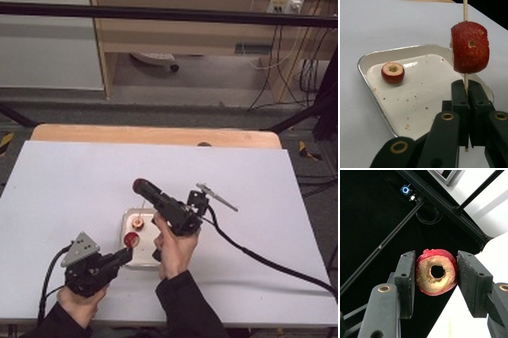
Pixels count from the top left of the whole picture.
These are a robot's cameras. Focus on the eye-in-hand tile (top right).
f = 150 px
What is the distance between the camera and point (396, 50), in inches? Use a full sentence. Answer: Point (396, 50) has a depth from the camera of 9.5 in.
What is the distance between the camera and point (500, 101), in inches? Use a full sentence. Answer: Point (500, 101) has a depth from the camera of 8.9 in.
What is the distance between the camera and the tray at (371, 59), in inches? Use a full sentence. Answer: The tray at (371, 59) has a depth from the camera of 8.8 in.
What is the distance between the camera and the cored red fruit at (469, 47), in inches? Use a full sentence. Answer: The cored red fruit at (469, 47) has a depth from the camera of 3.1 in.
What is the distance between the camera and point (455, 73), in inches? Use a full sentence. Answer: Point (455, 73) has a depth from the camera of 10.0 in.
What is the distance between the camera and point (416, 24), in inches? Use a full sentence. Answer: Point (416, 24) has a depth from the camera of 14.1 in.
